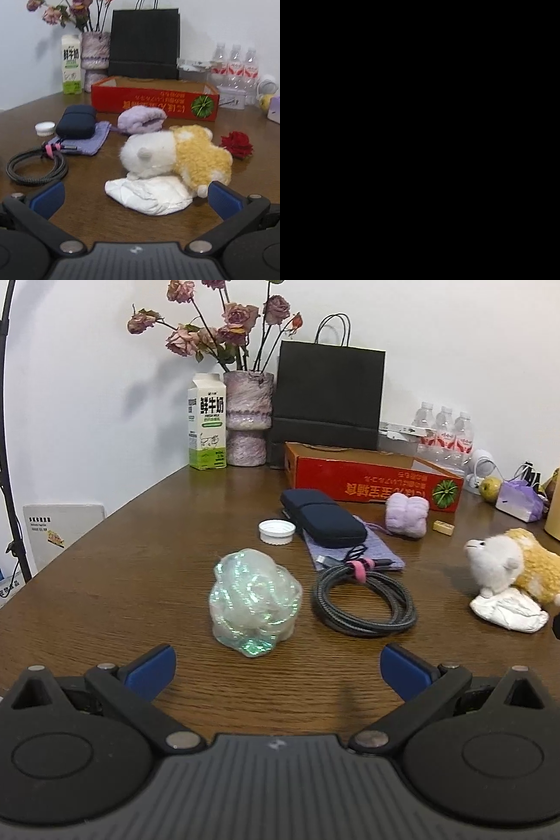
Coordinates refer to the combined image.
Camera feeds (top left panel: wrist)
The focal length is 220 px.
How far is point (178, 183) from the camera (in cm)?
25.2
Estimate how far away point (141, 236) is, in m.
0.19
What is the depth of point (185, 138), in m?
0.26
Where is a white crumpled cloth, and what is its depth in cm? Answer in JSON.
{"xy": [151, 193], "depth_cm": 22.4}
